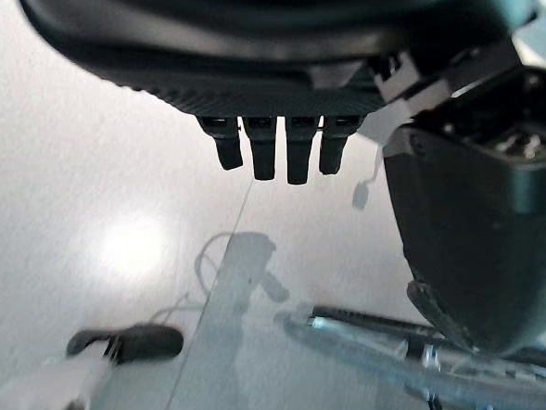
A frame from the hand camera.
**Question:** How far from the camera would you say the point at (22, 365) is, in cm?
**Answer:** Approximately 48.5 cm.

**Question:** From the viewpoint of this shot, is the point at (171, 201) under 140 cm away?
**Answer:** Yes

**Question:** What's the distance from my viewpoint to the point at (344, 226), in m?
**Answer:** Close to 0.664 m.

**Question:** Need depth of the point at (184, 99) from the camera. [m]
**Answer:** 0.072 m.

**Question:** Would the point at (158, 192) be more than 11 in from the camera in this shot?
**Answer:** Yes

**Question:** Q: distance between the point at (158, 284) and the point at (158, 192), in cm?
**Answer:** I'd say 18.0 cm.

